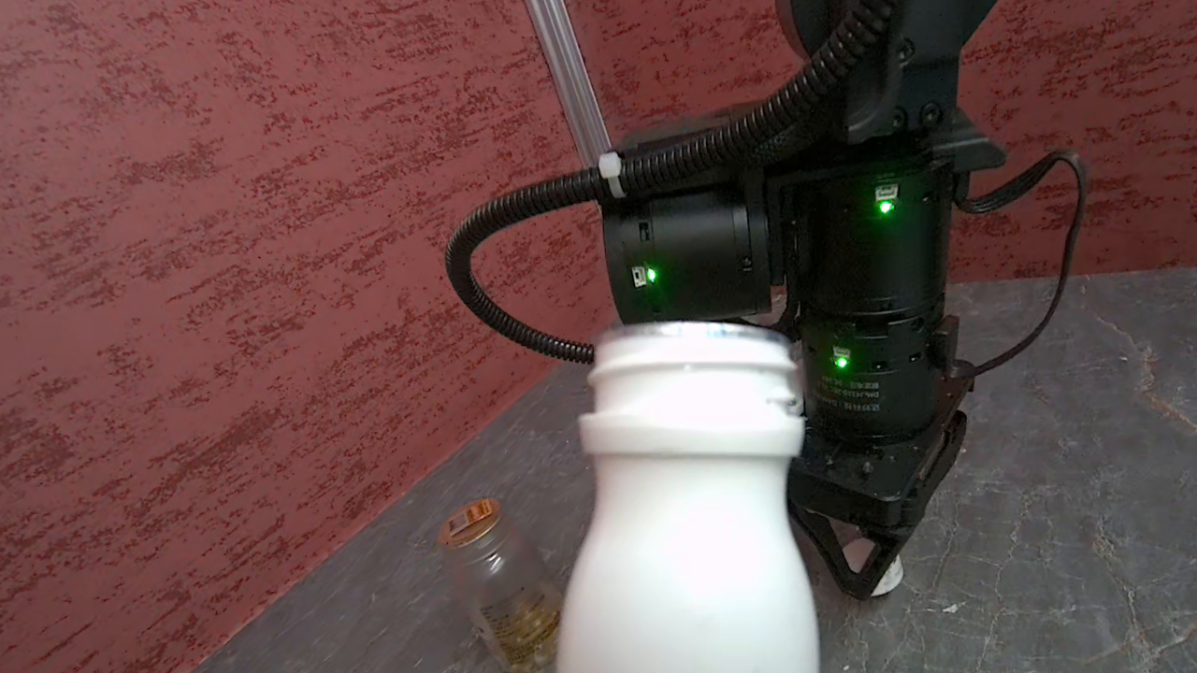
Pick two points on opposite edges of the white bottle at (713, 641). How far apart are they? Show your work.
Physical span ≈ 3.1 cm
Edges: (559, 640), (816, 643)
Apparent span = √((816 - 559)² + (643 - 640)²) = 257 px
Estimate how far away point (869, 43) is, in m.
0.172
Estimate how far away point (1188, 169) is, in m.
0.545
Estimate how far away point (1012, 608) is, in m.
0.317
